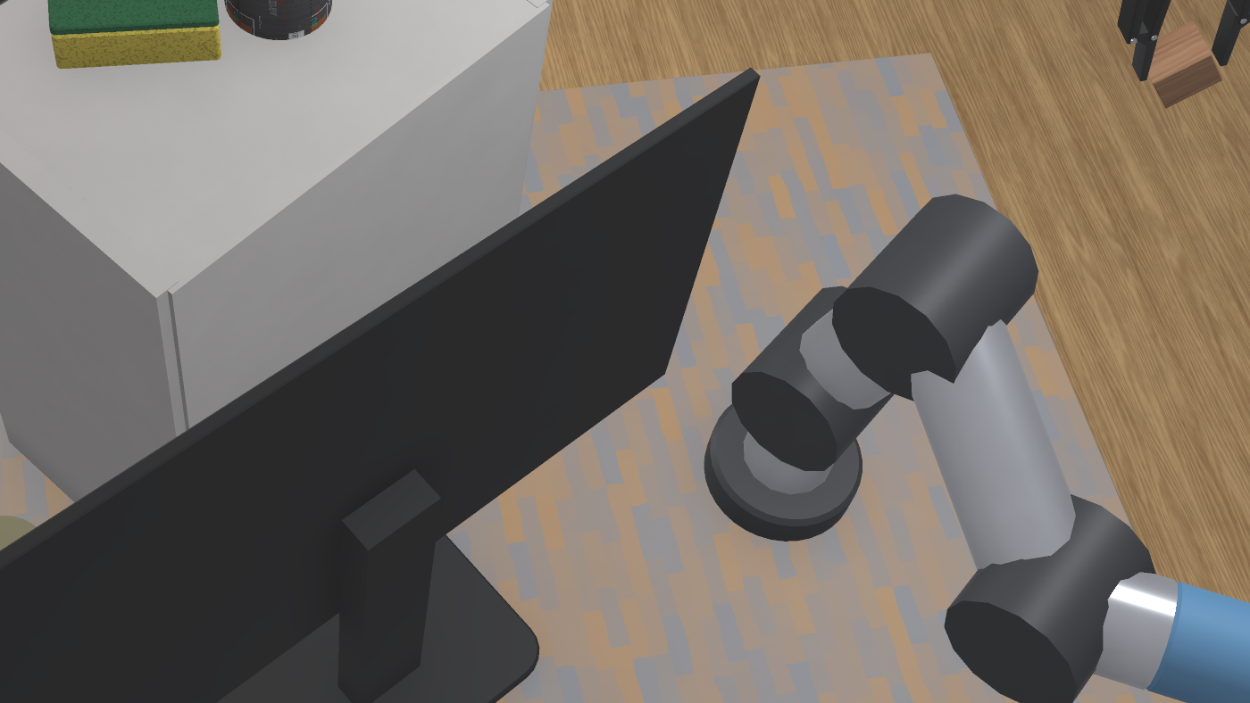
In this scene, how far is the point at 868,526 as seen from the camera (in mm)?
1411

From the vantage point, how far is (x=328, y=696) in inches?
49.74

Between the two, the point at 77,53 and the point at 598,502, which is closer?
the point at 77,53

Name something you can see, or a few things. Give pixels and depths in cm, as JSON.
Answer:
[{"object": "monitor", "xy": [365, 462], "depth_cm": 100.8}]

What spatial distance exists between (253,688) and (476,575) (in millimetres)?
182

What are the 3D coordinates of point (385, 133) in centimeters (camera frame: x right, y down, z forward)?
(-13.7, -12.4, 100.9)

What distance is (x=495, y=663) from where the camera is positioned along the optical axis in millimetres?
1295

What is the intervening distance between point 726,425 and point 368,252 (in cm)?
40.4

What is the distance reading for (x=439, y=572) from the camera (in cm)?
132.6

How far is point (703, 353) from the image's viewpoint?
1474 millimetres

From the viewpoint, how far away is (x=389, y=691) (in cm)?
127.2

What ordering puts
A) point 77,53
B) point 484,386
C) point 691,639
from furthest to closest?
point 691,639 → point 484,386 → point 77,53

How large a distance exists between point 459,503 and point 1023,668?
37.8 centimetres

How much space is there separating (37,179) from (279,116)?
0.137m

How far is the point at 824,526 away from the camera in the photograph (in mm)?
1385

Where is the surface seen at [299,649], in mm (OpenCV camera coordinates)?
(-235, 215, 1279)

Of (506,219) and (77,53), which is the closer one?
(77,53)

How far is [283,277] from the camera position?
3.358 feet
